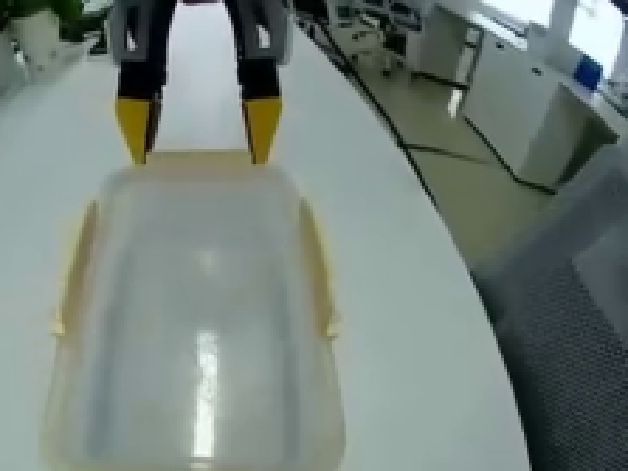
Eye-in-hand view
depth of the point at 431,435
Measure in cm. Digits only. 20.0
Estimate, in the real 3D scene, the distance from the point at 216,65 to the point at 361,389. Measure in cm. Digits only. 49.5
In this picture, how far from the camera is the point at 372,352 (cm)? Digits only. 23.2
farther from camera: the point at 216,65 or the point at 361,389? point at 216,65
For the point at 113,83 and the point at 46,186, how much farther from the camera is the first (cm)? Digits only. 17.1
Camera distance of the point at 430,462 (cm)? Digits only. 18.8
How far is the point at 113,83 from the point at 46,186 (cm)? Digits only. 24.0
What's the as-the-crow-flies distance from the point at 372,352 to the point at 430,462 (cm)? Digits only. 7.6
